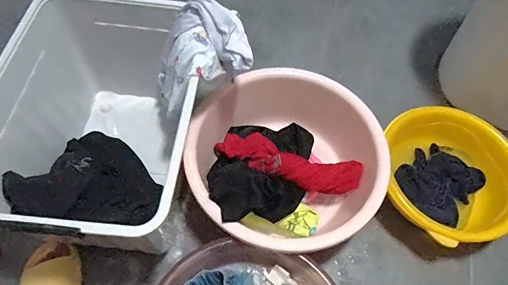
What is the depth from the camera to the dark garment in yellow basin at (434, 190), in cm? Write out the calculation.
Edges: (394, 173), (459, 216)
True size parallel to the image plane ≈ 17.9 cm
Apparent size = sqrt((459 - 394)^2 + (216 - 173)^2) = 78 px
Focal length ≈ 380 px
Depth = focal length * true size / apparent size = 380 * 17.9 / 78 = 87.2 cm
